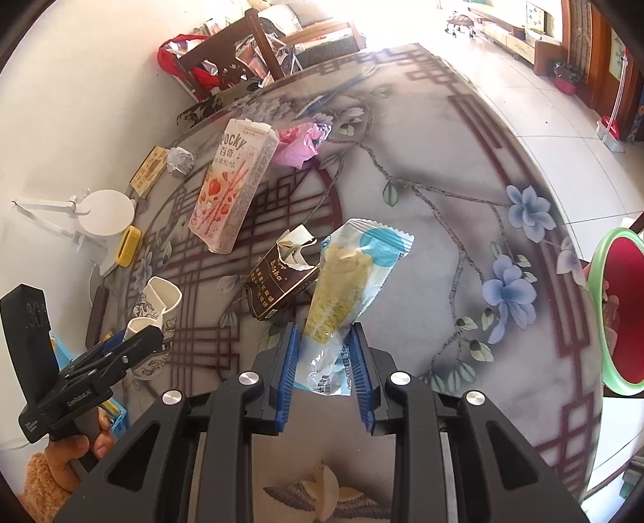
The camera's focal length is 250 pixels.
In camera coordinates, the spot at pixel 370,238 has a depth of 11.7 cm.
The spot at pixel 458,384 lies at roughly 15.9 cm from the camera.
Taking depth into account, the spot at pixel 377,407 and the spot at pixel 458,384 are 14.1 cm apart.
The range from the camera to the spot at pixel 453,261 is 19.9 cm.
The spot at pixel 177,351 lies at roughly 27.7 cm from the camera.
Between the spot at pixel 377,407 and the spot at pixel 468,352, the greater distance from the camera belongs to the spot at pixel 468,352.
